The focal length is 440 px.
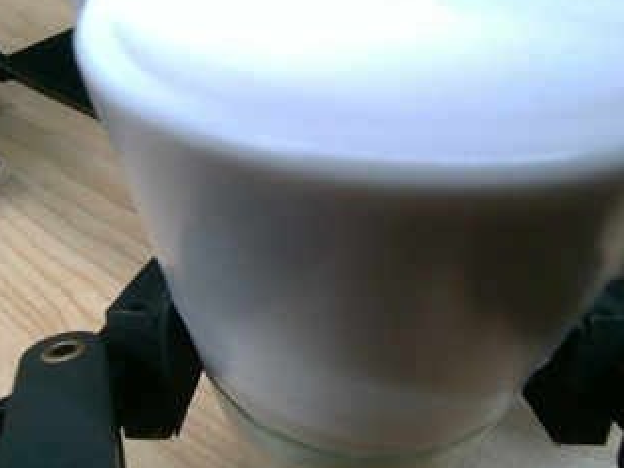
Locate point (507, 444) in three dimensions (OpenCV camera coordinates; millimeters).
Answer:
(62, 67, 139)

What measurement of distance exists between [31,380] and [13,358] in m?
0.119

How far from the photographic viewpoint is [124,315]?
0.239ft

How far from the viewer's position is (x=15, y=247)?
190mm

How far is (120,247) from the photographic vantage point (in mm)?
190

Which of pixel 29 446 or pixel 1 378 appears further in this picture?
pixel 1 378

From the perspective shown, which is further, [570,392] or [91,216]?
[91,216]

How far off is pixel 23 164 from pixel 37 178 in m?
0.017

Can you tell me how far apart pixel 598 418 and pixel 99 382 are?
0.081m

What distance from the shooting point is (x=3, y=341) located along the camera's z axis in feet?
0.525

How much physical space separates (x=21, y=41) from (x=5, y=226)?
7.80 inches

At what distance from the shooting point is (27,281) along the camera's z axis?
17.8 centimetres

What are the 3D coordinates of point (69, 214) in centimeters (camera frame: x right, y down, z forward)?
(-11.3, -0.9, 20.3)

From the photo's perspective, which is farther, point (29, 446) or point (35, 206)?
point (35, 206)

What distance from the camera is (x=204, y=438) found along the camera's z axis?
0.465 feet

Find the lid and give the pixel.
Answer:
(404, 91)

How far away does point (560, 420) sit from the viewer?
0.251 feet

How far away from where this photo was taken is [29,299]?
172 millimetres
